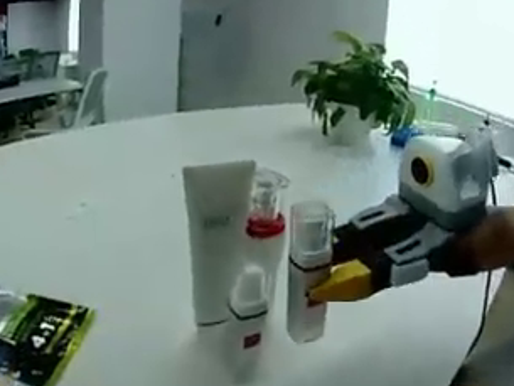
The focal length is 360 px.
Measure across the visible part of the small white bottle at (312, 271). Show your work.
Actual size ≈ 3.1 cm
Edge pixels: (288, 270), (329, 272)
Size in pixels = √((329 − 288)² + (272 − 270)²) = 41 px
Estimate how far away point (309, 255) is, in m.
0.25
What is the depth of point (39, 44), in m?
4.52
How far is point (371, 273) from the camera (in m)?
0.25
